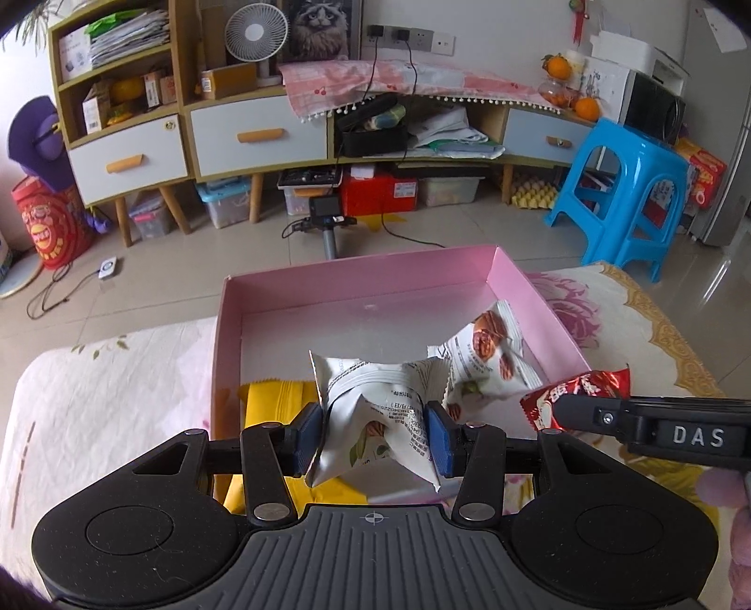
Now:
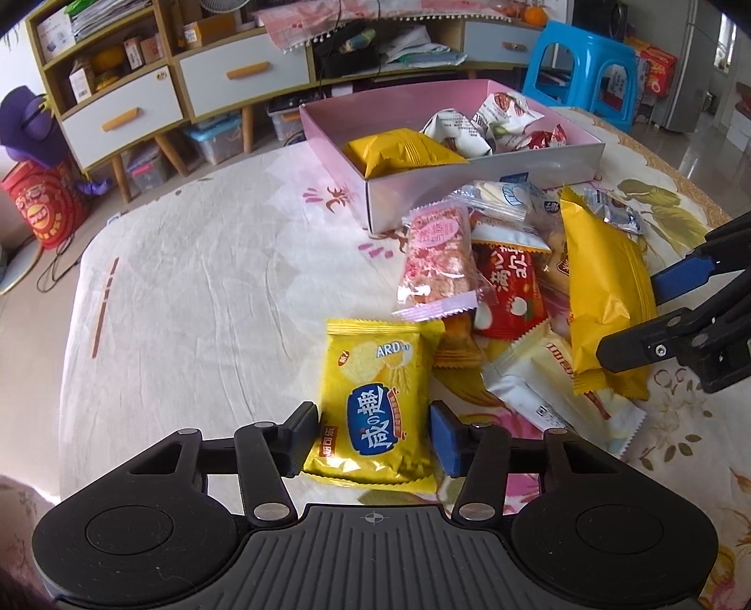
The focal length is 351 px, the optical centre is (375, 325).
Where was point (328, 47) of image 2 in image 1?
[352, 120]
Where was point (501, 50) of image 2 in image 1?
[544, 145]
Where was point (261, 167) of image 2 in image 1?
[175, 352]
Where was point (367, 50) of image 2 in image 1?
[394, 130]
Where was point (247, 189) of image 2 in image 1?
[150, 389]
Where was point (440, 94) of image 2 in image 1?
[423, 267]
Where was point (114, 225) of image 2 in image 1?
[43, 365]
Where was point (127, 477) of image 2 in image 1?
on the gripper
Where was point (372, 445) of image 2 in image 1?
out of view
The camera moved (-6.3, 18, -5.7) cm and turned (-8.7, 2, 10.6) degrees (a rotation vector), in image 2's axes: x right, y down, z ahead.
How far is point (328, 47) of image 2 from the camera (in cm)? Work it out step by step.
Match in image 1: (352, 120)
Lens distortion: too large to triangulate
Depth by eye ≈ 78.9 cm
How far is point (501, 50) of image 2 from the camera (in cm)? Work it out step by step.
Match in image 1: (544, 145)
Lens distortion: too large to triangulate
Depth by eye ≈ 95.1 cm
